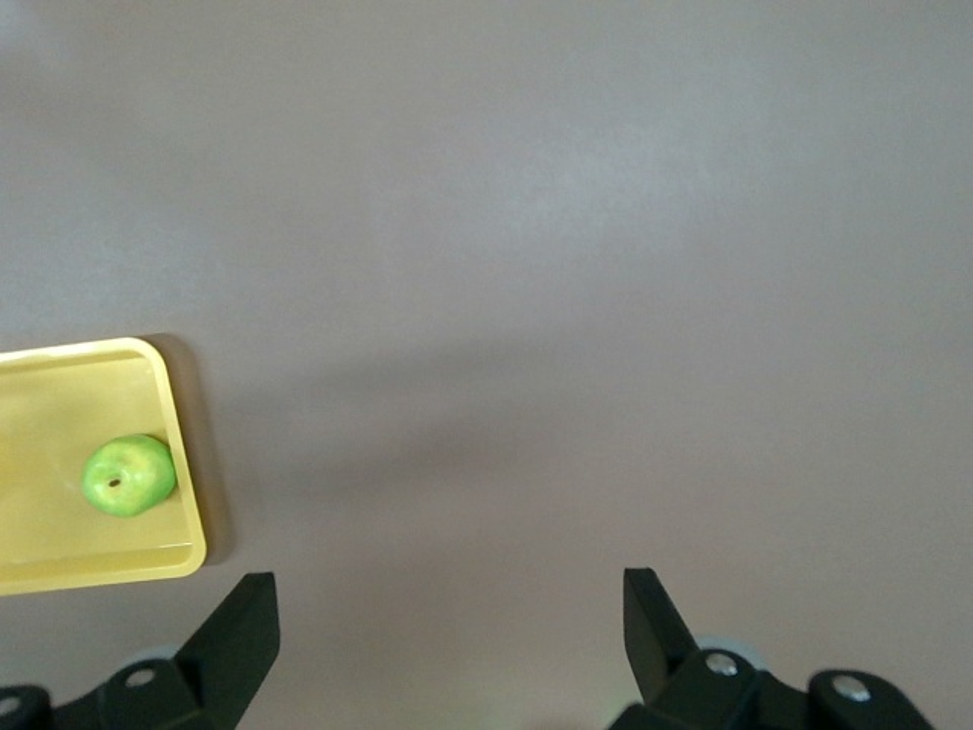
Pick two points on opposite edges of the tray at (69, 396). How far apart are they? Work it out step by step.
Actual size: about 26.2 cm
Edge pixels: (78, 344), (104, 583)
Size in pixels = sqrt((104 - 78)^2 + (583 - 344)^2) = 240 px
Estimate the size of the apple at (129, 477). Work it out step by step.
Actual size: about 7.9 cm
Edge pixels: (129, 435), (129, 516)
Size in pixels = 516 - 435 = 81 px
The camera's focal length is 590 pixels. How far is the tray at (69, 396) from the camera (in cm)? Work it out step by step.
Depth = focal length * actual size / size in pixels = 590 * 26.2 / 240 = 64.4 cm
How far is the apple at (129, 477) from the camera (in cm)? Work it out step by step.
Depth = focal length * actual size / size in pixels = 590 * 7.9 / 81 = 57.5 cm
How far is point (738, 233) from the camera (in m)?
0.57
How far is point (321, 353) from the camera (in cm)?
61.0
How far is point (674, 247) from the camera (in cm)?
57.3
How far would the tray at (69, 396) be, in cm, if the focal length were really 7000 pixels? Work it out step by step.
Depth = focal length * actual size / size in pixels = 7000 * 26.2 / 240 = 764.2 cm
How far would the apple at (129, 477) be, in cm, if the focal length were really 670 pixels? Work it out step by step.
Depth = focal length * actual size / size in pixels = 670 * 7.9 / 81 = 65.3 cm
